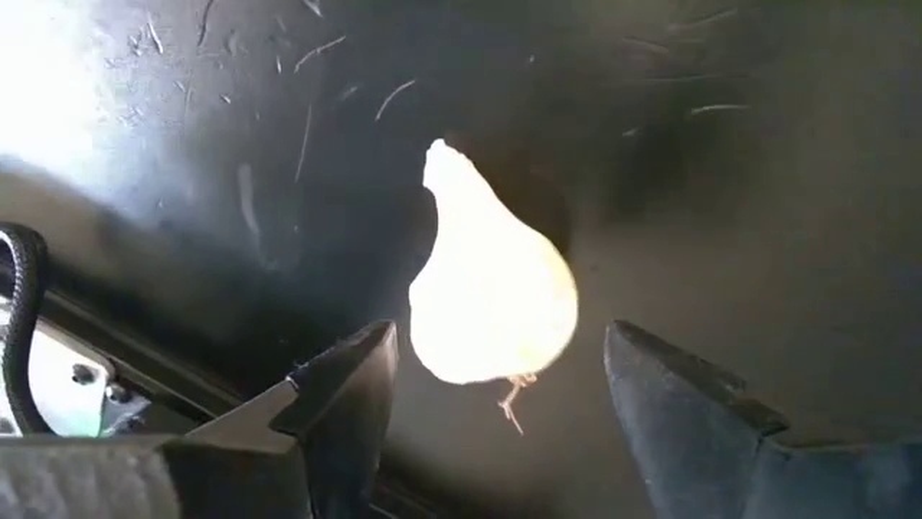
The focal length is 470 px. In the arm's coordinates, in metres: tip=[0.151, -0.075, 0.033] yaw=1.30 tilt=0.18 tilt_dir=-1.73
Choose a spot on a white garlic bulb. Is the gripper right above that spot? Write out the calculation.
White garlic bulb: at (490, 281)
Where the gripper would land: (508, 340)
Offset right in the picture: about -0.005 m
Offset up in the picture: about 0.011 m
Picture right, in the arm's axes = (cos(yaw), sin(yaw)) = (cos(1.30), sin(1.30)) = (0.267, 0.964)
Picture up, in the arm's axes = (-sin(yaw), cos(yaw)) = (-0.964, 0.267)
Move = offset right * picture right + offset up * picture up = -0.005 * (0.267, 0.964) + 0.011 * (-0.964, 0.267) = (-0.012, -0.002) m
New position = tip + move = (0.151, -0.075) + (-0.012, -0.002) = (0.139, -0.077) m
Distance to move = sqrt((-0.012)^2 + (-0.002)^2) = 0.012 m
Lined up (within 0.02 m)? 0.012 < 0.02, so yes
